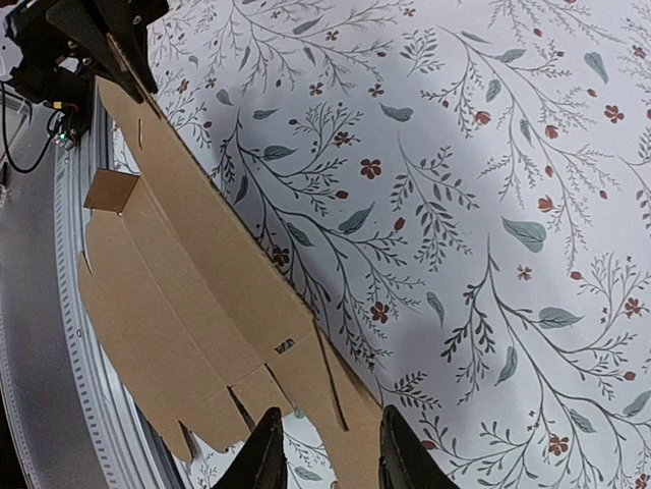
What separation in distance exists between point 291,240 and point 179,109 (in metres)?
0.22

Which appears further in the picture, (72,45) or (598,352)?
(598,352)

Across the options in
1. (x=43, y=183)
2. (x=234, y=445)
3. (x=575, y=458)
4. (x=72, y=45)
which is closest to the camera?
(x=72, y=45)

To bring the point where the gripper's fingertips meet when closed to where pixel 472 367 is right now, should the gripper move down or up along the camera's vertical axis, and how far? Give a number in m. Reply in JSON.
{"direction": "down", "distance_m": 0.029}

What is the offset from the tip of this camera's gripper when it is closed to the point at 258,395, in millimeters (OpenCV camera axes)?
(-53, 64, 152)

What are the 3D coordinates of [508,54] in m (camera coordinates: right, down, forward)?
(0.145, -0.151, 0.225)

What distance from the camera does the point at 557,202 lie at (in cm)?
20.0

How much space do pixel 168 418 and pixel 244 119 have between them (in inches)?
11.72

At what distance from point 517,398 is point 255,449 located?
0.640 ft

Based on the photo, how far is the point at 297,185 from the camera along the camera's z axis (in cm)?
27.4

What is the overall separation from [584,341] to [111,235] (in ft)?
1.34

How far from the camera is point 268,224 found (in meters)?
0.28

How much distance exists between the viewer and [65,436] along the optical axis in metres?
0.36

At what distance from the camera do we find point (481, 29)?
236 millimetres

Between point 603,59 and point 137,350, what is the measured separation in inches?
19.67

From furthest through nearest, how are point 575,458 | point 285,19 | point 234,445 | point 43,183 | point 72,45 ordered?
point 43,183, point 285,19, point 234,445, point 575,458, point 72,45

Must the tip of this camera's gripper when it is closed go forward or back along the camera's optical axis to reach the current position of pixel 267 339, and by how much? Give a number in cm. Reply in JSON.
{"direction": "forward", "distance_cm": 10.4}

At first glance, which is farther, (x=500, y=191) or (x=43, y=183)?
(x=43, y=183)

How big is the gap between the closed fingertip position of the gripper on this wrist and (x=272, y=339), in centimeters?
10.4

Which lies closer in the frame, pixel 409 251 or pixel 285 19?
pixel 409 251

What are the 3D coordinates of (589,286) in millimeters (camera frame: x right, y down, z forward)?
(174, 29, 184)

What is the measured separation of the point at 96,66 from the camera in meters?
0.16

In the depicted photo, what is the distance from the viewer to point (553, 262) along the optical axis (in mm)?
196

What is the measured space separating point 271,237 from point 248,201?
0.04 metres

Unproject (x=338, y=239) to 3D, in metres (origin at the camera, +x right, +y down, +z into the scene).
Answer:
(0.008, -0.002, 0.254)

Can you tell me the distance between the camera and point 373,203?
249 mm

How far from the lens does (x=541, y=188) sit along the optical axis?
0.674 ft
